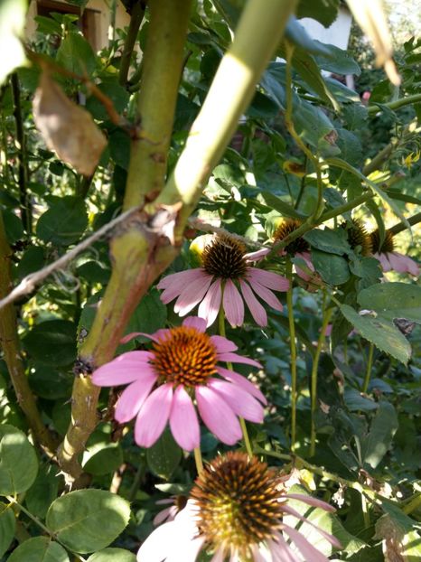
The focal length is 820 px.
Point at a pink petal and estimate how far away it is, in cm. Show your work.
Position in the image: (184, 421)
Endpoints: (179, 386), (190, 450)
Size in the image = √((190 - 179)² + (450 - 386)²) = 65 px
Actual size ≈ 3.3 cm
Distance from the camera = focal length × actual size / size in the image = 820 × 3.3 / 65 = 41.6 cm
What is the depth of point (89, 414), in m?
0.461
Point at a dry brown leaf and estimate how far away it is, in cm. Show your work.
Position in the image: (67, 127)
Endpoints: (39, 84), (94, 171)
Size in the image = √((94 - 39)² + (171 - 84)²) = 103 px
Actual size ≈ 4.2 cm
Distance from the camera = focal length × actual size / size in the image = 820 × 4.2 / 103 = 33.4 cm
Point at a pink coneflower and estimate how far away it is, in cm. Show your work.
Position in the image: (181, 385)
Endpoints: (92, 376), (264, 398)
Size in the image = √((264 - 92)² + (398 - 376)²) = 173 px
Actual size ≈ 9.1 cm
Distance from the camera = focal length × actual size / size in the image = 820 × 9.1 / 173 = 43.1 cm
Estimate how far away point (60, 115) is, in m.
0.336
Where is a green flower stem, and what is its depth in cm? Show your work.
Position in the image: (293, 354)
Endpoints: (287, 257), (293, 452)
Size in the image = √((293 - 287)² + (452 - 257)²) = 195 px
Actual size ≈ 14.4 cm
Distance from the camera = focal length × actual size / size in the image = 820 × 14.4 / 195 = 60.6 cm
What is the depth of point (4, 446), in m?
0.512
